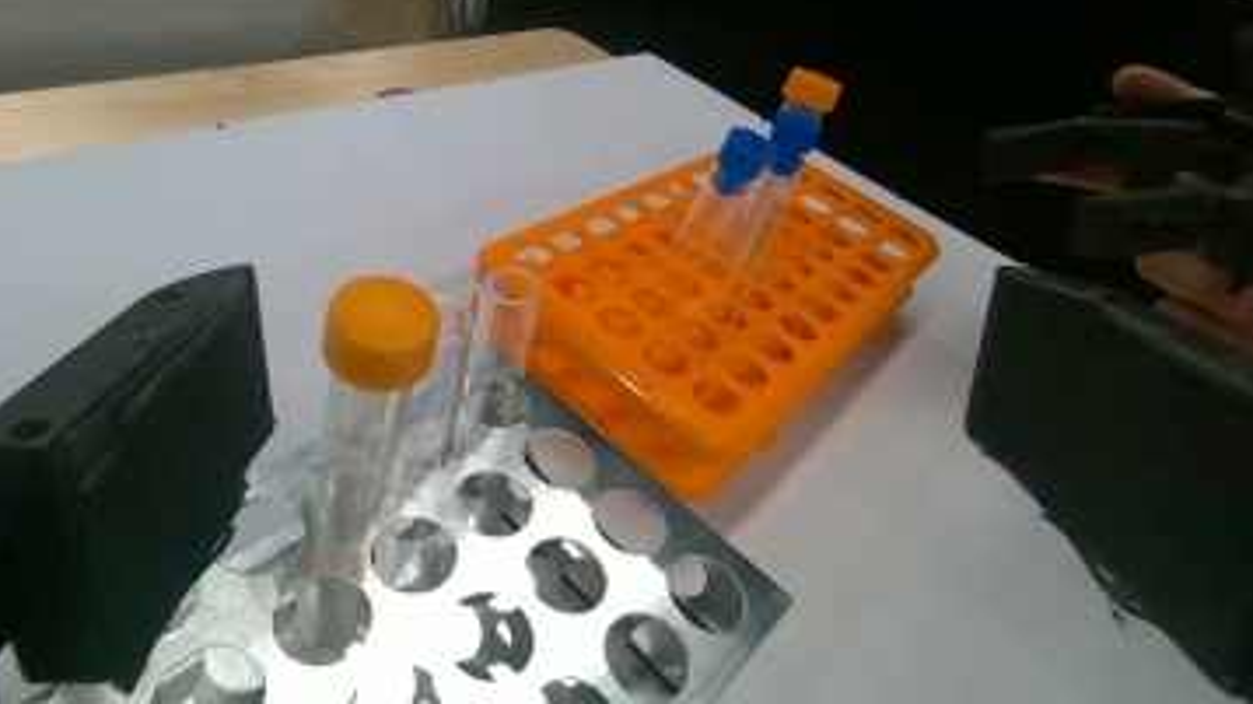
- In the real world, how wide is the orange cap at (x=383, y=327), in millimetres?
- 19 millimetres
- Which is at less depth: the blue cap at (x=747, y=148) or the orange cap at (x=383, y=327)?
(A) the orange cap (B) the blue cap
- (A) the orange cap
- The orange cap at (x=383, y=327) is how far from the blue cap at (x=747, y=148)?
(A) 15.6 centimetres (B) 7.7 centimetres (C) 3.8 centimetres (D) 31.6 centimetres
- (A) 15.6 centimetres
